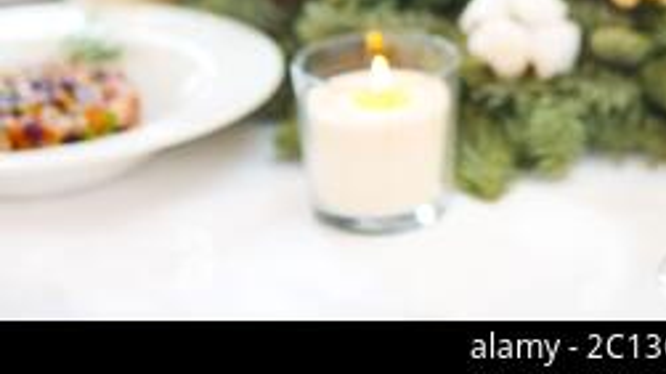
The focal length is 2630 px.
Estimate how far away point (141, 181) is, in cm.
112.6
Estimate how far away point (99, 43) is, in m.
1.220
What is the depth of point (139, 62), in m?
1.217
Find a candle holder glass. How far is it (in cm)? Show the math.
Pixel: (378, 131)
Edges: (375, 33), (380, 232)
Apparent size = sqrt((380 - 375)^2 + (232 - 33)^2) = 199 px
Physical size: about 8.2 cm
Depth = focal length * physical size / apparent size = 2630 * 8.2 / 199 = 108.4 cm
